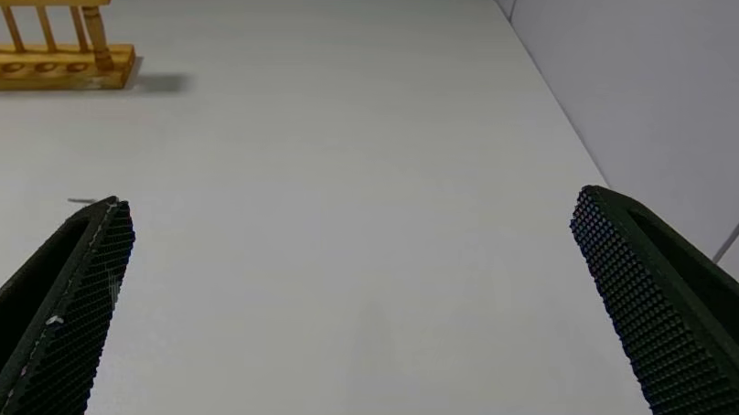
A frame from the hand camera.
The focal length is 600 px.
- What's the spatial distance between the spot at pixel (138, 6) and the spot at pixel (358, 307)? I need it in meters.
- It comes to 0.540 meters.
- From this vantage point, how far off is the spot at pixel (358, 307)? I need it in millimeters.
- Depth: 359 millimeters.
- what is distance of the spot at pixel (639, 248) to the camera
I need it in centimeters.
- 10.7 centimeters, roughly.
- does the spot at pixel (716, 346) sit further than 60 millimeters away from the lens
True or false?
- True.
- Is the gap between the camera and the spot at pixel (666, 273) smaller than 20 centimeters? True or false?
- True.
